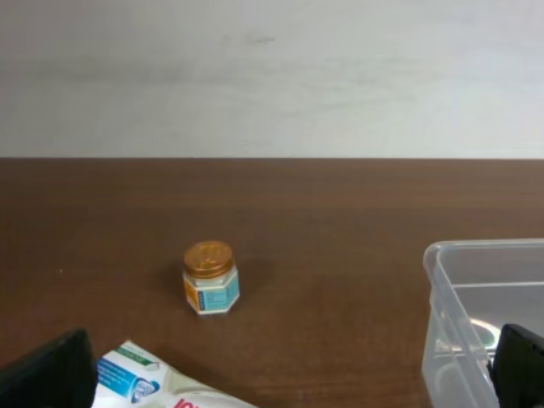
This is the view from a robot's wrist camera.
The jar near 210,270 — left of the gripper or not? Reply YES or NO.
YES

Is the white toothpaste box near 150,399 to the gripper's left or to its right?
My answer: left.

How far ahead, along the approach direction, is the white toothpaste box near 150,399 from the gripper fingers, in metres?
About 0.094 m along the axis.

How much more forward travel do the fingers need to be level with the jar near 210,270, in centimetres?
19.7 cm.

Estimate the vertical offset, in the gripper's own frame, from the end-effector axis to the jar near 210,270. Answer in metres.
It's 0.118 m down in the gripper's frame.

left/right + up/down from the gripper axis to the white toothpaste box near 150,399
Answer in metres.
Shift 0.085 m left and 0.136 m down.

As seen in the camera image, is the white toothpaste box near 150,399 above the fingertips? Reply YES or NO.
NO.

